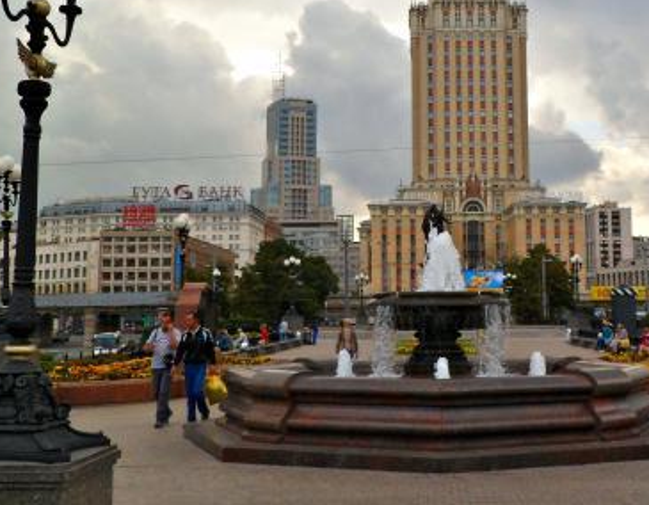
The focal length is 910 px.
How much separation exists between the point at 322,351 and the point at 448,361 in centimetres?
2110

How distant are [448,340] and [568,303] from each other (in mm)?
60705

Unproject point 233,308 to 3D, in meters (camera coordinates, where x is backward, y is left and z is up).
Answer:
(-65.19, 6.24, -3.86)

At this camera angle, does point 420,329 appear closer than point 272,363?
Yes

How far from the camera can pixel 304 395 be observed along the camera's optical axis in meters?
12.0

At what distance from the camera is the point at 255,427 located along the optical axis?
40.0ft

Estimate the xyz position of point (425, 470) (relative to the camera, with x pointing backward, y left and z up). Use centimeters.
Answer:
(-1073, -120, -253)

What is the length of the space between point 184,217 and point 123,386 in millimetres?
10675

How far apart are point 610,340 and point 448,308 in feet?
51.7

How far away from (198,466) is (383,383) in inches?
98.6

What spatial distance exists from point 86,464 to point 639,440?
7.91 meters

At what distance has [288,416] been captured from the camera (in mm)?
11961

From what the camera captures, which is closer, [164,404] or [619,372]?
[619,372]

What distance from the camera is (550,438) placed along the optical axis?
444 inches

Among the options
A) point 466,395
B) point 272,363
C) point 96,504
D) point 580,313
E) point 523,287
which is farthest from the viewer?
point 523,287

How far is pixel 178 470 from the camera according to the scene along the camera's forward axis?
11509 millimetres

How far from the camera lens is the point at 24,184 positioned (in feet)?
22.9

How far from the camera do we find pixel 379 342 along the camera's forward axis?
19.7m

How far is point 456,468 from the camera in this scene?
10.7 m

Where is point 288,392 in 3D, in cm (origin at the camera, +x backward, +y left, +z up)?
(-1209, 44, -180)

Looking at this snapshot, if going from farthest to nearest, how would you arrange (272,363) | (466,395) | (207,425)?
(272,363) > (207,425) > (466,395)

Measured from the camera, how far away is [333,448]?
11.5m

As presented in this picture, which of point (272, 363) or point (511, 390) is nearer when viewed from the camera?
point (511, 390)
